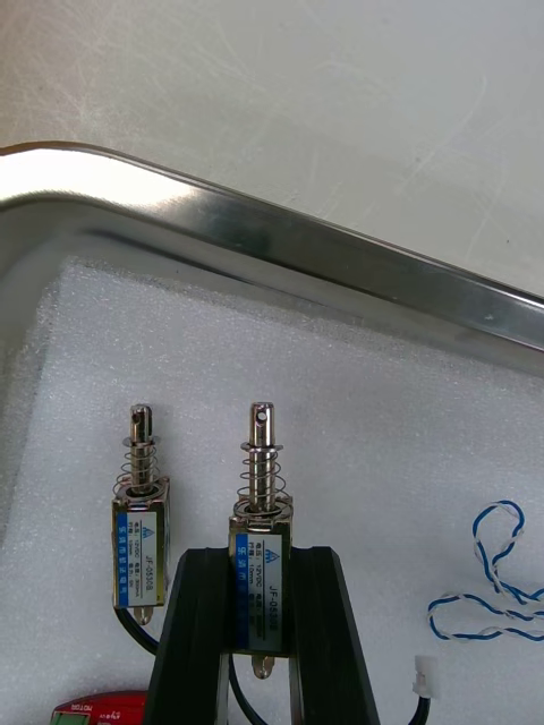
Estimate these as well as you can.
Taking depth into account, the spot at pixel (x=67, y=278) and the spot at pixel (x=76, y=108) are 44 mm apart.
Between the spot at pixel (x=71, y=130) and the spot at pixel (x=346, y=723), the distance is 136 mm.
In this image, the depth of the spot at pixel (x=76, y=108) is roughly 114 mm.
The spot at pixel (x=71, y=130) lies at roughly 115 mm from the camera.
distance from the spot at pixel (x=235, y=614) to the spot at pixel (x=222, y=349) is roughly 66 mm
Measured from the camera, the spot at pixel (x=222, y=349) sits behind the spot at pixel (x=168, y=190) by 36 mm.
